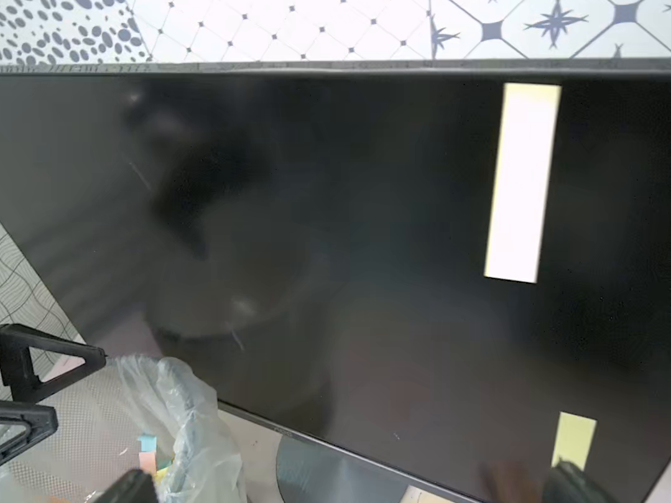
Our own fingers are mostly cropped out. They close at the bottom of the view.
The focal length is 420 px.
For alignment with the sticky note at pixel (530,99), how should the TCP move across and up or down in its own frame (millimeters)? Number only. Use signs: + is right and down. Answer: 71, -63
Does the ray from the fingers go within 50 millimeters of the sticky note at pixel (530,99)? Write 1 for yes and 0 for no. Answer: 0
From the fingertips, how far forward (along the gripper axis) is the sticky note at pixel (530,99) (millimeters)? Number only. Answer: 109
